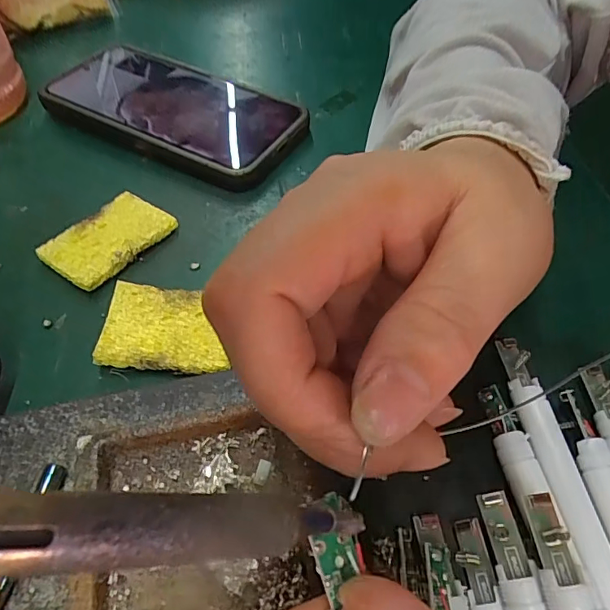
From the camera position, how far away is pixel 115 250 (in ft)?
0.719

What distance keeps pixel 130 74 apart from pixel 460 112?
231mm

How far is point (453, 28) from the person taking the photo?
217 mm

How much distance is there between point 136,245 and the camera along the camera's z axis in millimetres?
221

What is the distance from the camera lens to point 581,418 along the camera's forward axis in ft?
0.552

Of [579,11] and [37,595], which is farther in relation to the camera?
[579,11]

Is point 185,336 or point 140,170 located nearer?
point 185,336

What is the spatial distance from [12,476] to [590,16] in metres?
0.315

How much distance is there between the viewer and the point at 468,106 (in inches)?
6.33

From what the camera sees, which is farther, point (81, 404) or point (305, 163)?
point (305, 163)

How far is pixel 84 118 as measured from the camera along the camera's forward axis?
28.0 centimetres

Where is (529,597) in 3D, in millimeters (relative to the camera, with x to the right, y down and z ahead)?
(59, 77, 124)

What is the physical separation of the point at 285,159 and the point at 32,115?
0.553 ft

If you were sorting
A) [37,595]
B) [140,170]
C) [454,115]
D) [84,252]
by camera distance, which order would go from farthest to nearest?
[140,170] → [84,252] → [454,115] → [37,595]

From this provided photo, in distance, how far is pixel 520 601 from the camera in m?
0.124

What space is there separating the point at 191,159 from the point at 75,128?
88 millimetres

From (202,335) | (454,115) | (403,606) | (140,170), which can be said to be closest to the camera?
(403,606)

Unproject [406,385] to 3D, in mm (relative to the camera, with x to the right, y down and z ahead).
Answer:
(20, 16, 92)

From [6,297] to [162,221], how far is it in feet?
0.253

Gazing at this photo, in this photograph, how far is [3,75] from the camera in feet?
0.920

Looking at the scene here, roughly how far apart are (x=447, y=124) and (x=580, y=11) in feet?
0.467

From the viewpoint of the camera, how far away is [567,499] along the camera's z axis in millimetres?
154

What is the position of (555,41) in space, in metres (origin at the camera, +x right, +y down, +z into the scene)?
(0.120, -0.126, 0.226)
